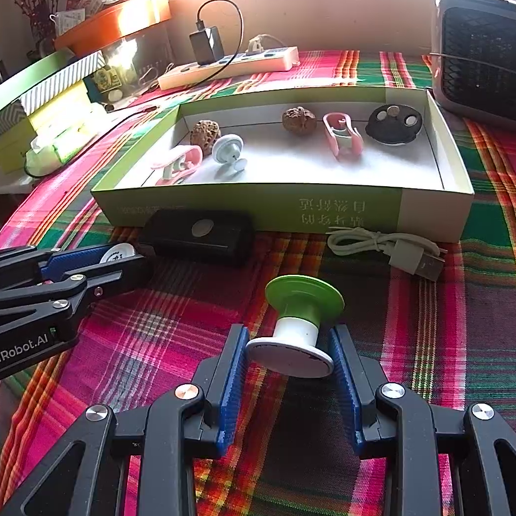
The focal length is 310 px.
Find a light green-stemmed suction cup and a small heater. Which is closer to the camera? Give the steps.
Light green-stemmed suction cup: at (302, 301), depth ≈ 11.8 cm
Small heater: at (490, 53), depth ≈ 17.6 cm
Depths: 11.8 < 17.6
Closer to the camera: light green-stemmed suction cup
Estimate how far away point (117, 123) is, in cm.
39.2
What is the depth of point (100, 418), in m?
0.061
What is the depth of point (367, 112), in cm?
23.9
